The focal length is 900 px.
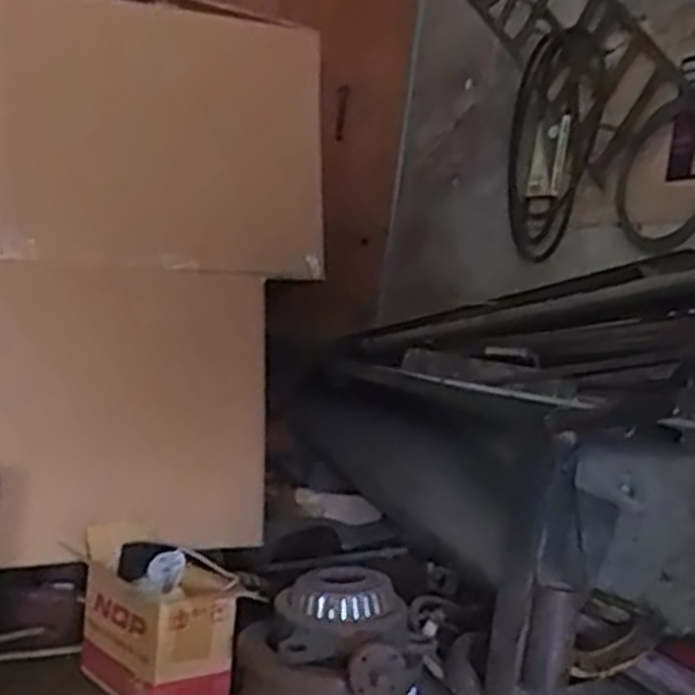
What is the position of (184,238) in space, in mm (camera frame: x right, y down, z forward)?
(-253, -169, 1427)

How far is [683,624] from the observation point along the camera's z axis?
1342 mm

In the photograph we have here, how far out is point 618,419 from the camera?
3.384 ft

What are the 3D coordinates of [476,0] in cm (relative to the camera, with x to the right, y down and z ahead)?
(26.0, -69.7, 182.1)

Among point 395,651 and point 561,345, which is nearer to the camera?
point 395,651

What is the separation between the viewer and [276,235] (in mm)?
1428

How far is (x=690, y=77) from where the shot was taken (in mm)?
1304

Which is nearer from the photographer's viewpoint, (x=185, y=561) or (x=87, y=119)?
(x=185, y=561)

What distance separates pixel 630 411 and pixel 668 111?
21.37 inches

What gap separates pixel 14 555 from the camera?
4.029ft

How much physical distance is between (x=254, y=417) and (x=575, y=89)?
0.78 meters

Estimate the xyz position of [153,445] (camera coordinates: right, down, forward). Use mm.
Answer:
(-291, 148, 1372)

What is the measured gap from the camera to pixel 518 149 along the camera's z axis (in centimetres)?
174.3

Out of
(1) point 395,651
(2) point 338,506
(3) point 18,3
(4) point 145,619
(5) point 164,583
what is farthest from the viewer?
(2) point 338,506

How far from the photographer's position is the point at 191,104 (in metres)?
1.41

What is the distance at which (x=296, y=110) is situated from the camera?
4.675 feet

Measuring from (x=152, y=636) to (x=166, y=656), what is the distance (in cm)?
3.1

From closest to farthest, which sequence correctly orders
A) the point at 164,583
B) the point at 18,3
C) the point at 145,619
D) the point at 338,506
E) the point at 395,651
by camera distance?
1. the point at 395,651
2. the point at 145,619
3. the point at 164,583
4. the point at 18,3
5. the point at 338,506

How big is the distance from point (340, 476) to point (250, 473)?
0.56 metres

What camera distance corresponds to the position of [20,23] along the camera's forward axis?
4.424ft

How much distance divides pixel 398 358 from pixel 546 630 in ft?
1.79

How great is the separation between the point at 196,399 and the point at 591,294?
609mm

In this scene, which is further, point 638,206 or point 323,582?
point 638,206
